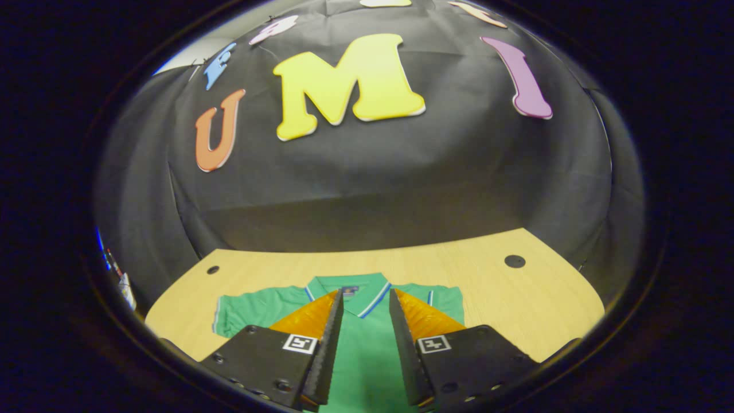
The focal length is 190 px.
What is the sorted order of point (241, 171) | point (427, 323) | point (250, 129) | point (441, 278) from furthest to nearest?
point (241, 171)
point (250, 129)
point (441, 278)
point (427, 323)

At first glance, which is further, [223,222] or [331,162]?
[223,222]

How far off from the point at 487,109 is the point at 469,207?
266 millimetres

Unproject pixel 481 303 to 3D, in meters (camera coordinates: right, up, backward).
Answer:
(0.205, -0.189, -0.245)

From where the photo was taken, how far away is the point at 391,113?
1.068ft

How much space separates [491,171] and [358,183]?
30.4cm

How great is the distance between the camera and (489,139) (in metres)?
0.304

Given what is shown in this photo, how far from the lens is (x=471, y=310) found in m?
0.241

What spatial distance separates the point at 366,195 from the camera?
39.7cm

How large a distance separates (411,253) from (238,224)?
53.0 centimetres

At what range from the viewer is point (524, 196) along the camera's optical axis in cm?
36.0

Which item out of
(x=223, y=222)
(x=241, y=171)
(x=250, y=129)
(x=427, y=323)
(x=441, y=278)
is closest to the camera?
(x=427, y=323)

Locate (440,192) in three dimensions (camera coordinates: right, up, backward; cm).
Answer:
(15.7, 4.6, -38.0)

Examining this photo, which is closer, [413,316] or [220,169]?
[413,316]

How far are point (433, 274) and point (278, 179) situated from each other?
0.437 metres

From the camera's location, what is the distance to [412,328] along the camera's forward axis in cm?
8.2

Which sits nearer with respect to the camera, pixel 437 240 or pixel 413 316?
pixel 413 316

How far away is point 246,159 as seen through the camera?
409mm

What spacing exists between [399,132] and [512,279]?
424 mm

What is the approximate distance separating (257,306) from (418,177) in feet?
1.526

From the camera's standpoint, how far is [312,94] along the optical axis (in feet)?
1.097

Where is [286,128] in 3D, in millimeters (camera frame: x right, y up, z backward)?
(-196, 224, -370)

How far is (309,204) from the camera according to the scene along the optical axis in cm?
42.2
